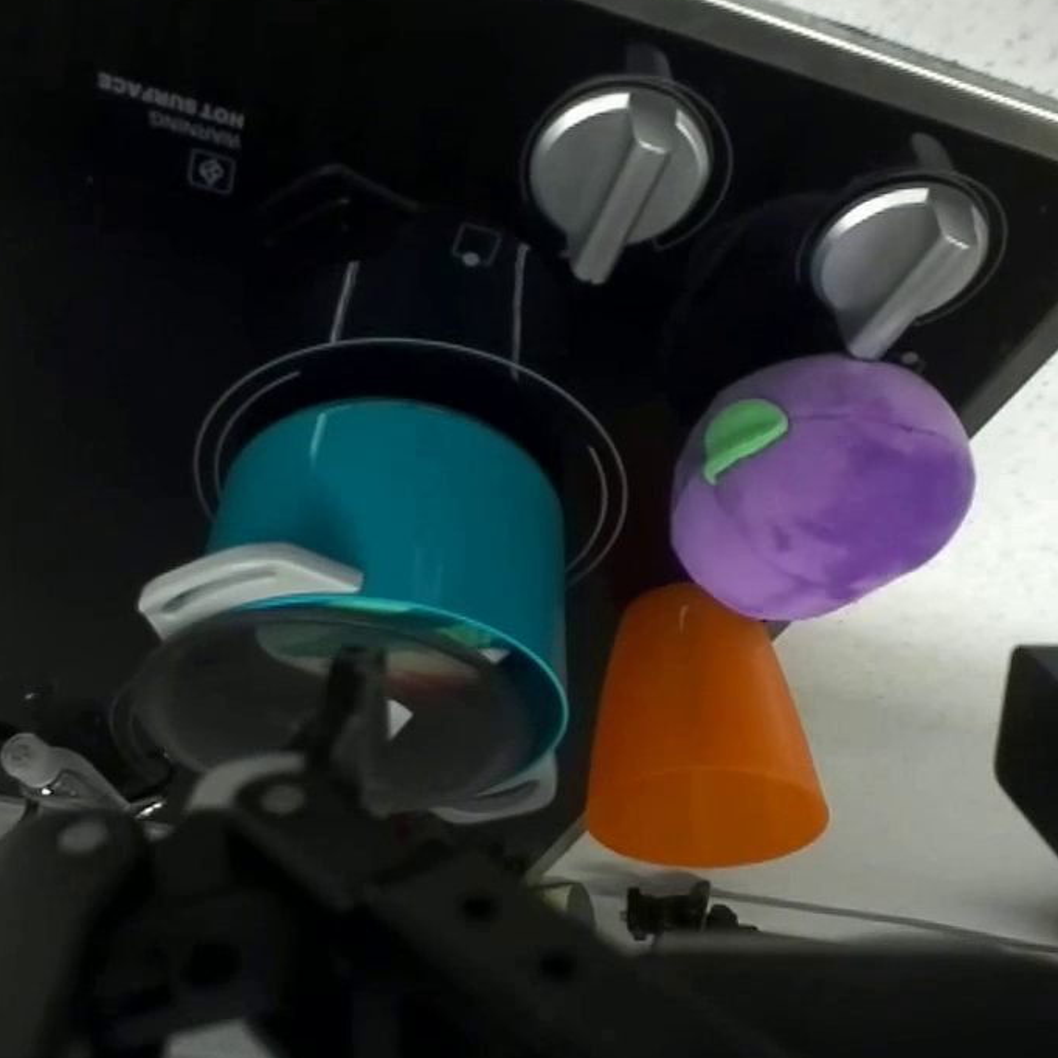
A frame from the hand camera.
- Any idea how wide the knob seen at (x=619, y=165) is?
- ~4.4 centimeters
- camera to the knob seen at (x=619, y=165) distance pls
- ~26.0 centimeters
